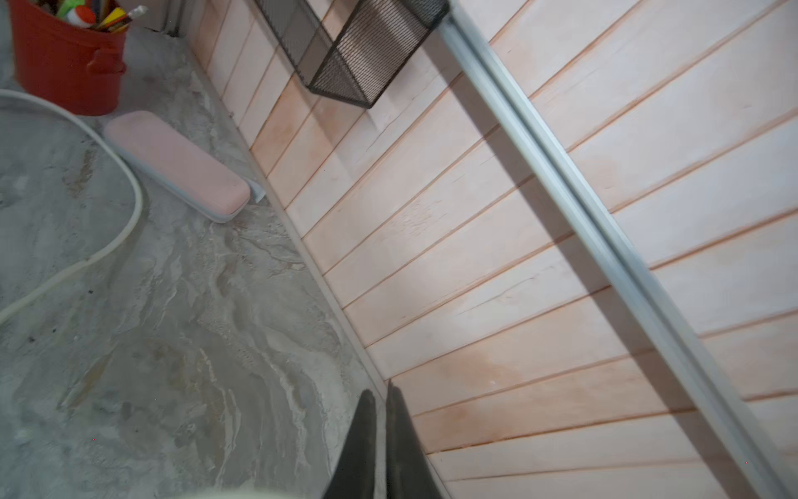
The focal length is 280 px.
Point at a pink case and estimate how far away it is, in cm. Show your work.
Location: (145, 141)
Edge pixels: (162, 183), (192, 142)
Size in pixels = √((192 - 162)² + (183 - 142)²) = 51 px
Actual size ≈ 6.8 cm
Depth = focal length · actual size / size in pixels = 280 · 6.8 / 51 = 37.3 cm
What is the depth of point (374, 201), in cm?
43.9
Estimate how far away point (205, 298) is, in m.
0.35
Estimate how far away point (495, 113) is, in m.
0.28
